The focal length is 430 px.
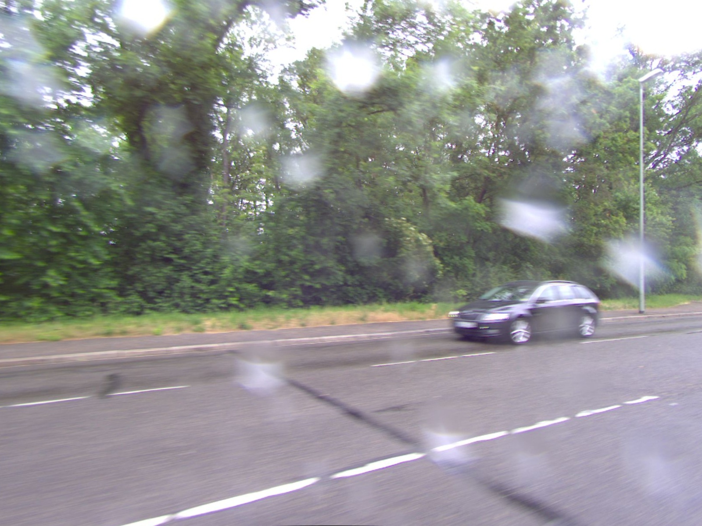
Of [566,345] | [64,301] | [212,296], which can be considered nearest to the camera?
[566,345]

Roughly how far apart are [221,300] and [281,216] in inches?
143

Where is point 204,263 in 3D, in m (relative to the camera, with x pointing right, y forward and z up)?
(-4.77, 13.87, -0.01)

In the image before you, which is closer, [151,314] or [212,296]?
[151,314]

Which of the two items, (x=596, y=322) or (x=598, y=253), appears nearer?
(x=596, y=322)

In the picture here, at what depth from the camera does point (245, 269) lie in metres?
14.3

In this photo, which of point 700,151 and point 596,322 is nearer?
point 596,322

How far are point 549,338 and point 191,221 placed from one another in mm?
10384

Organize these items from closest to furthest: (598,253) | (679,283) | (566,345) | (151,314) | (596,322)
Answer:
(566,345) → (151,314) → (596,322) → (598,253) → (679,283)

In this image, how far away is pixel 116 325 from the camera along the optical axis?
30.5 feet

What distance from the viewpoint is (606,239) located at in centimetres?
2523

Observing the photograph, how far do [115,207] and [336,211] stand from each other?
696 cm

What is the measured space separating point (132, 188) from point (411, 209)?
37.9ft

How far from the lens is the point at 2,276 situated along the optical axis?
11.3m

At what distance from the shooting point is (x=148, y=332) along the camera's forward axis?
346 inches

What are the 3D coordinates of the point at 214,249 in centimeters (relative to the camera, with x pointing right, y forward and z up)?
(-446, 1391, 43)

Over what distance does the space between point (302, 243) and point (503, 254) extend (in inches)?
452

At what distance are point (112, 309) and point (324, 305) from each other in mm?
5815

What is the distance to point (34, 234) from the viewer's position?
1205cm

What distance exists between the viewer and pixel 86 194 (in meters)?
11.1

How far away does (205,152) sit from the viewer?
13561 mm

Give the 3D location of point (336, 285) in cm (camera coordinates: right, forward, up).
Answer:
(-55, 1608, -81)

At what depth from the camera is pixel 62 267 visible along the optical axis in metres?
11.4
